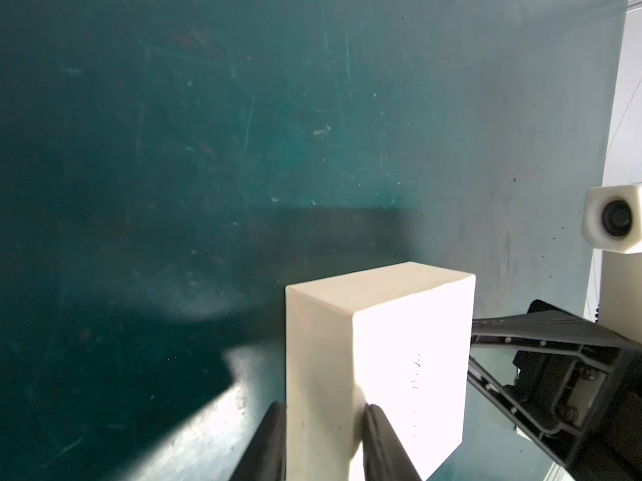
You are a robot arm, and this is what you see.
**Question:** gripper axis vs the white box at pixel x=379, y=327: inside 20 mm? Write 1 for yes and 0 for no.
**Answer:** 0

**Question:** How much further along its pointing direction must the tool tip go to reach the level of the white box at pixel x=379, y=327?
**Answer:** Roughly 1.2 cm.

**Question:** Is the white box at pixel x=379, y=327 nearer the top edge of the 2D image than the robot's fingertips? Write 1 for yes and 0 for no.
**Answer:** 1.

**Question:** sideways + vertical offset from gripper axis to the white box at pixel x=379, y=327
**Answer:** 1.7 cm to the right; 2.6 cm up.

